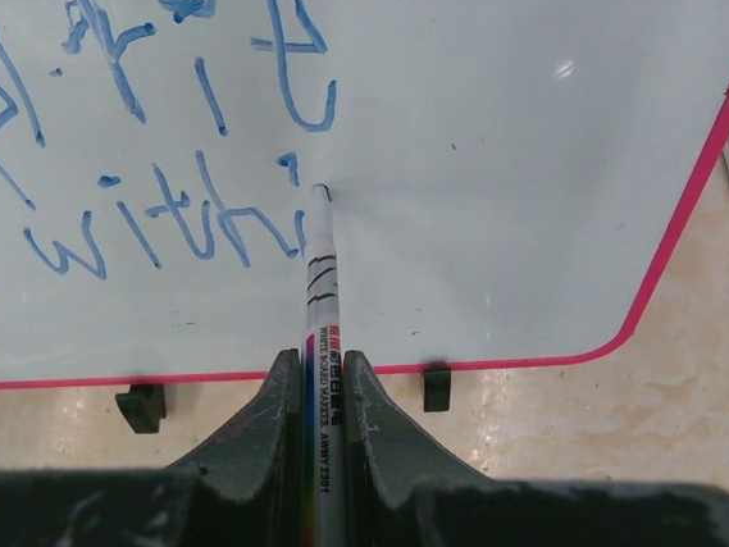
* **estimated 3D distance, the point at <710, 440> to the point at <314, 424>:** 282 mm.
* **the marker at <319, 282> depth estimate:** 156 mm.
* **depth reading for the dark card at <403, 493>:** Not in view.
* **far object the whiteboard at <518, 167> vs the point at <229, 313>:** The point at <229, 313>.
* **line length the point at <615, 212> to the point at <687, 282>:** 134 mm.
